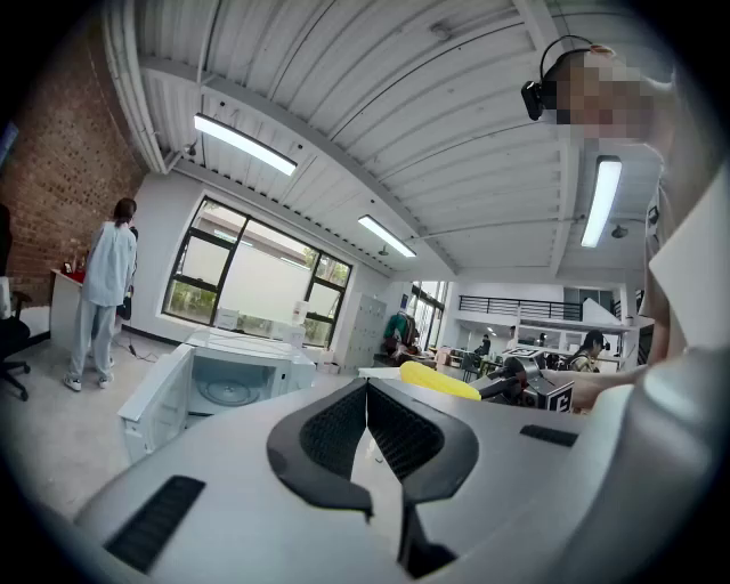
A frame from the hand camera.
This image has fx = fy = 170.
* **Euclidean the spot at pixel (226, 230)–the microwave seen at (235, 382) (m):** 3.2
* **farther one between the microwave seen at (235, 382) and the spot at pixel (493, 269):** spot at pixel (493, 269)
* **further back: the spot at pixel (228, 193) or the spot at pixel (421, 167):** spot at pixel (228, 193)
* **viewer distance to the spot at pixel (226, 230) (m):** 2.6
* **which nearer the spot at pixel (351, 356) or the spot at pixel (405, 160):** spot at pixel (405, 160)
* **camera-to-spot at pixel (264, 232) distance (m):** 3.1
